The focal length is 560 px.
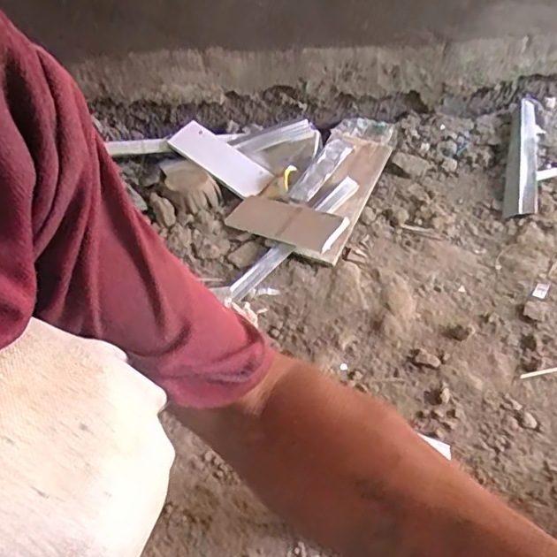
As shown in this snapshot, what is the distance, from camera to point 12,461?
0.18 meters

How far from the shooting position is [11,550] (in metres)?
0.18

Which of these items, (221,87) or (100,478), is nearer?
(100,478)

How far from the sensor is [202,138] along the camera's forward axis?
1.08m

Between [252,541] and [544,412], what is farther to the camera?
[544,412]

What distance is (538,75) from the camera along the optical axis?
1185 millimetres

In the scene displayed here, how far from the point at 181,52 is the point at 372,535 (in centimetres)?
98.4

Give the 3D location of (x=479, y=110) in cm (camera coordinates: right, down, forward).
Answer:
(43.4, -36.1, 120.1)

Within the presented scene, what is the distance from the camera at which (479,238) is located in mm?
943

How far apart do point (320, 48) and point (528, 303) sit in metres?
0.62

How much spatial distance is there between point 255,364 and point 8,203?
0.449 ft

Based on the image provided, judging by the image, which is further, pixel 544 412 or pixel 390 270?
pixel 390 270

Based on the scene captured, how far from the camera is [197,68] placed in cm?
106.4

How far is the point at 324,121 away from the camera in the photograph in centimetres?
116.5

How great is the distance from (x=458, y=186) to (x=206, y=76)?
1.729 ft

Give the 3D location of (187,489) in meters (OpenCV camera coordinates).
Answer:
(-0.101, 0.236, 0.623)

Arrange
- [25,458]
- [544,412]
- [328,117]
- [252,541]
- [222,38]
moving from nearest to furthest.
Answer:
1. [25,458]
2. [252,541]
3. [544,412]
4. [222,38]
5. [328,117]

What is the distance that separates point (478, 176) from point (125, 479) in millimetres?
1008

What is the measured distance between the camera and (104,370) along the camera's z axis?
0.21 meters

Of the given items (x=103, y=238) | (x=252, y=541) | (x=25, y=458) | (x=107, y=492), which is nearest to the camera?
(x=25, y=458)

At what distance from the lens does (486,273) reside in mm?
873

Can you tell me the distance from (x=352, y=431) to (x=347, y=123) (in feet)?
3.17

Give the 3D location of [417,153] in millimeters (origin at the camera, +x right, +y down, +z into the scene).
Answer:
(279, -251, 1117)
